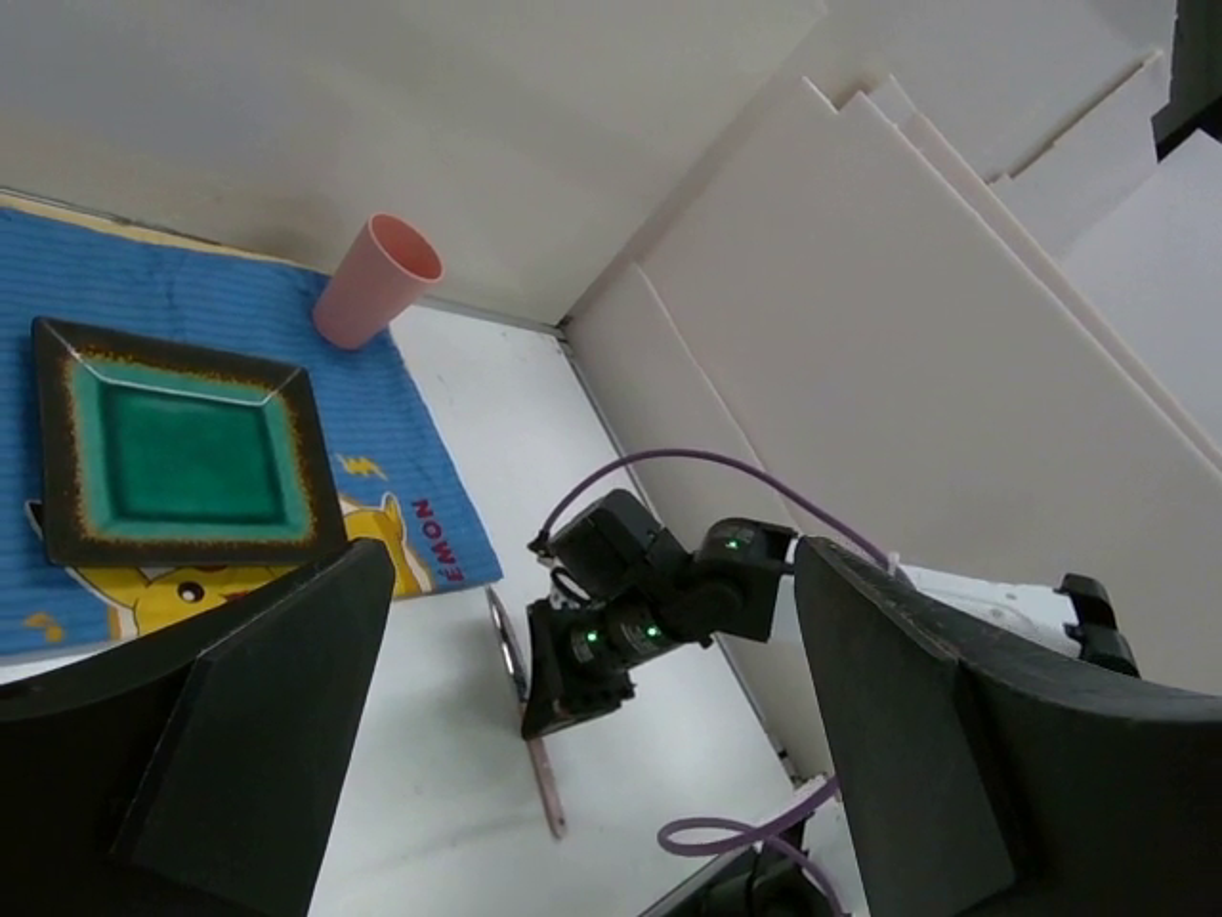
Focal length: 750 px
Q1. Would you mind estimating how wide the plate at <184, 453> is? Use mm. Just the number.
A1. 202

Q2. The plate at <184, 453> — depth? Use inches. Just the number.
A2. 22.4

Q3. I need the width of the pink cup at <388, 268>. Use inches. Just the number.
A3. 2.8

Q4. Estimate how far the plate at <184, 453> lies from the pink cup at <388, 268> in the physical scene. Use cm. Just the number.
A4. 24.8

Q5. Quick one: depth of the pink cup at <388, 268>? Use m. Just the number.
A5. 0.696

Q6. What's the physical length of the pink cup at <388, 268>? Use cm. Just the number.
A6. 14.2

